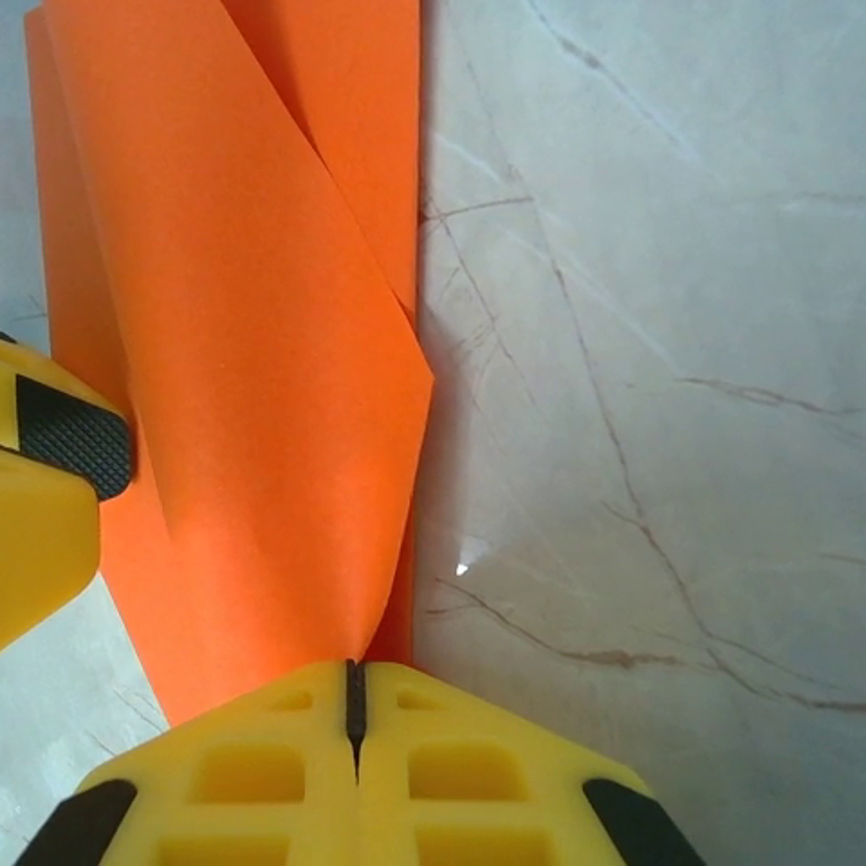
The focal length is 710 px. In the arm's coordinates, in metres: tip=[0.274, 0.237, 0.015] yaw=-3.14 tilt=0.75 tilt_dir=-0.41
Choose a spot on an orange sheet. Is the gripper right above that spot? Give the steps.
Orange sheet: at (233, 269)
Spot straight below the gripper: (391, 680)
Offset right in the picture ≈ -0.019 m
Offset up in the picture ≈ 0.056 m
Picture right, in the arm's axes = (cos(yaw), sin(yaw)) = (cos(-3.14), sin(-3.14)) = (-1.000, -0.002)
Picture up, in the arm's axes = (-sin(yaw), cos(yaw)) = (0.002, -1.000)
Move = offset right * picture right + offset up * picture up = -0.019 * (-1.000, -0.002) + 0.056 * (0.002, -1.000) = (0.019, -0.056) m
Goal = tip + move = (0.274, 0.237) + (0.019, -0.056) = (0.293, 0.181) m
Distance to move = sqrt(0.019^2 + (-0.056)^2) = 0.059 m
Lined up (within 0.02 m)? 0.059 >= 0.02, so no
